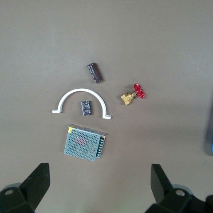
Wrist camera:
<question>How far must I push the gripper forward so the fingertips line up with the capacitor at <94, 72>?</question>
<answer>About 40.3 cm.</answer>
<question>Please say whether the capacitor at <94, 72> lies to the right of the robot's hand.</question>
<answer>No</answer>
